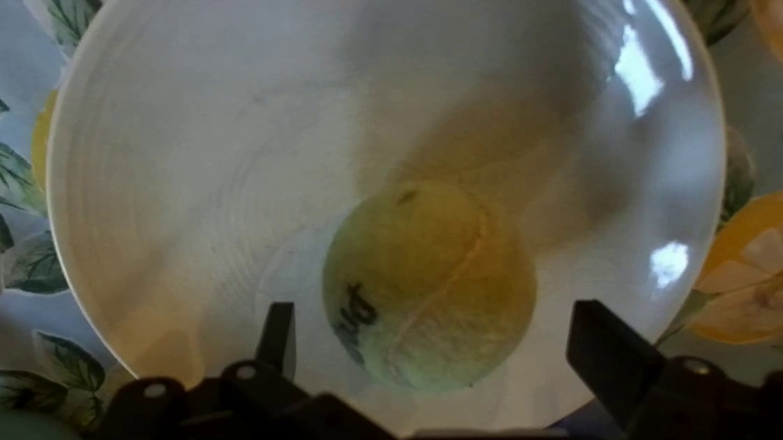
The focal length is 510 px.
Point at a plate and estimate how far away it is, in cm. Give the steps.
Location: (112, 182)
Edges: (50, 218), (718, 218)
Apparent size = 718 − 50 = 668 px
True size ≈ 21.1 cm
Depth = focal length × true size ÷ apparent size = 510 × 21.1 ÷ 668 = 16.1 cm
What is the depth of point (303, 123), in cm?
17.1
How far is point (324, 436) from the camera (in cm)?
8.7
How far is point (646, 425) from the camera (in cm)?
8.9
